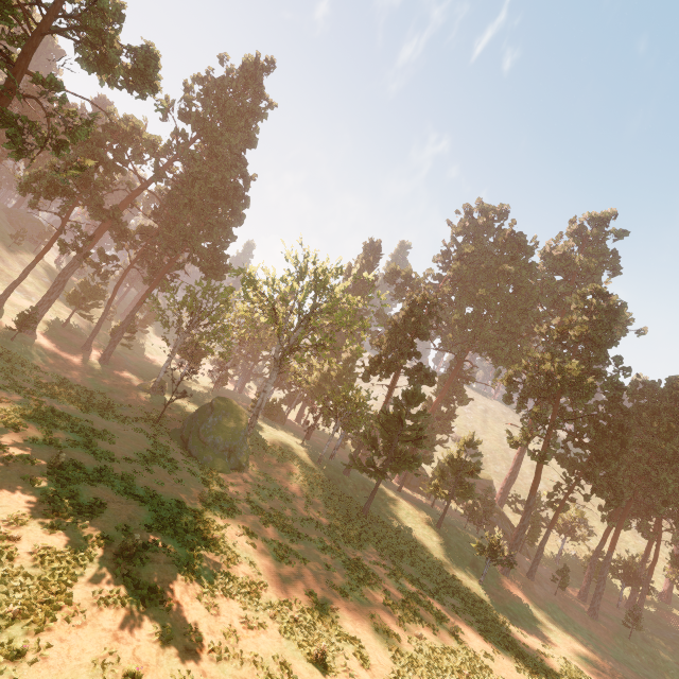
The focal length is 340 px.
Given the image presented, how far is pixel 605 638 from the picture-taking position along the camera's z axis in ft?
118

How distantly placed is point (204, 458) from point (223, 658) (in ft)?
61.0

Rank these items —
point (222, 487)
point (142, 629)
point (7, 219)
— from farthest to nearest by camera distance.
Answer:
point (7, 219) → point (222, 487) → point (142, 629)

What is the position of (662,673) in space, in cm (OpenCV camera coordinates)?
(3298, 3406, 3466)

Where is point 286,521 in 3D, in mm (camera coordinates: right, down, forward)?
(-4053, 14043, 26203)

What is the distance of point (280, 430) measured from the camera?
4694cm

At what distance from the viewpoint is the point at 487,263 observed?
187 feet

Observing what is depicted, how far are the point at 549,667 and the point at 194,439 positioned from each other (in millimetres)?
31169

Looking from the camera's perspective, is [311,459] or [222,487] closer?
[222,487]

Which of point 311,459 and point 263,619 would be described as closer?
point 263,619

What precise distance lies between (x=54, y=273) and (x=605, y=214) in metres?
98.3

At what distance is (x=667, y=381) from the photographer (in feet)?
138

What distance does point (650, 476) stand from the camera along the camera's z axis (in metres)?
40.9

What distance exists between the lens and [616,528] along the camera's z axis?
41312 mm

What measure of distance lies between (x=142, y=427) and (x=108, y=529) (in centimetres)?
1649

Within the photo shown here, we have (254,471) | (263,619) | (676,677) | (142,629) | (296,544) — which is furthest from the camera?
(676,677)

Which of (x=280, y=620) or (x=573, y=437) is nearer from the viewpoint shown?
(x=280, y=620)

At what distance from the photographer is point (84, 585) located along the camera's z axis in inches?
448

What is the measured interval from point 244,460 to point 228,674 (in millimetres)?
20494

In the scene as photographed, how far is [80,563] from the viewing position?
1209cm

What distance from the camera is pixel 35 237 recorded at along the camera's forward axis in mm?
67875

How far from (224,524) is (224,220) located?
3611 centimetres

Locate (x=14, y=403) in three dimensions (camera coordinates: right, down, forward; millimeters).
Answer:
(-19560, 3861, 20422)
